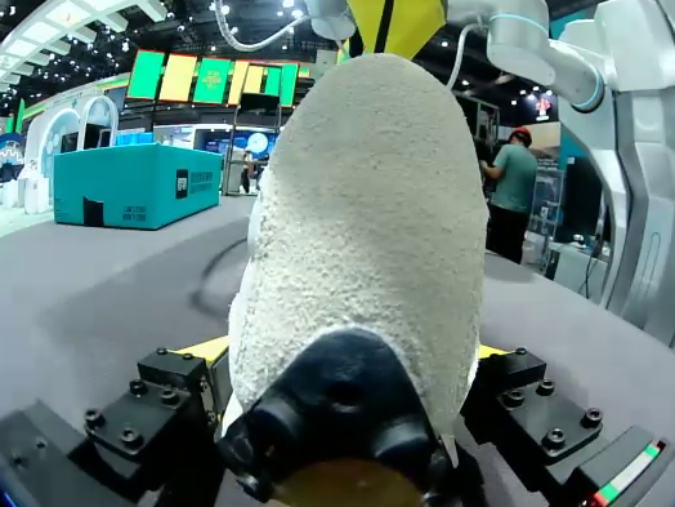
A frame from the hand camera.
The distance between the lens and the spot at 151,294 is 18.7 cm.
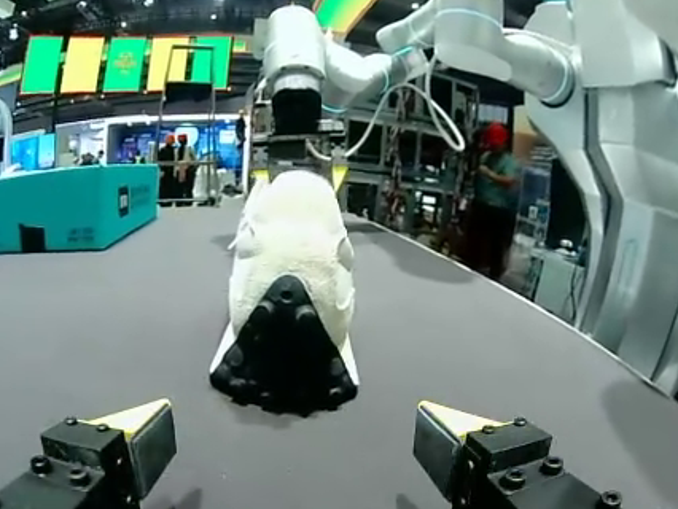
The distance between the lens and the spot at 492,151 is 240.8 cm.
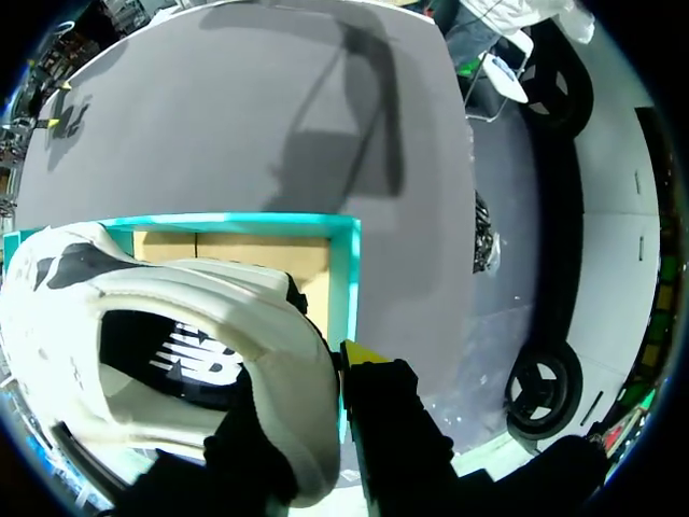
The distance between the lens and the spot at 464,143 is 36.9 cm.
